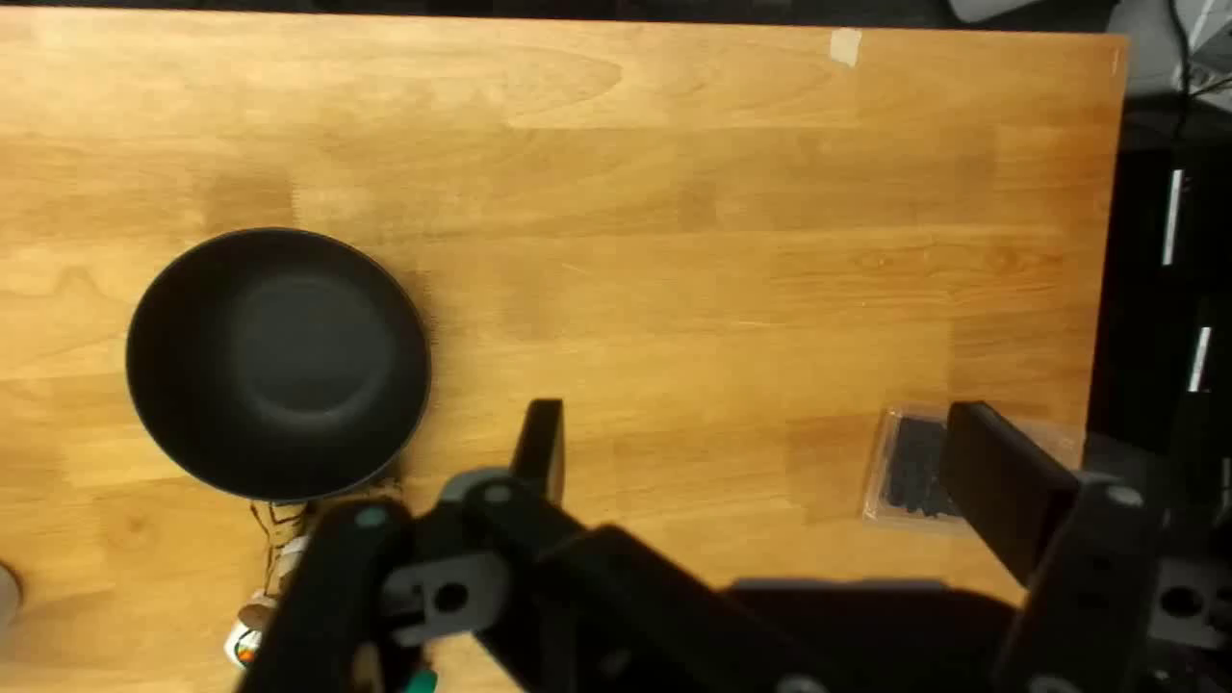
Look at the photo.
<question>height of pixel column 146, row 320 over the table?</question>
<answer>It's 2.3 in up.</answer>
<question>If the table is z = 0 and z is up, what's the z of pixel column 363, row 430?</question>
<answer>It's 0.8 in up.</answer>
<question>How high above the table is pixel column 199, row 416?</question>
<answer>Its height is 1.2 in.</answer>
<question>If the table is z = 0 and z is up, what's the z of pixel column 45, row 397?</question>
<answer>Its height is 0.0 in.</answer>
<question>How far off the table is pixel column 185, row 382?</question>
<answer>It's 1.2 in up.</answer>
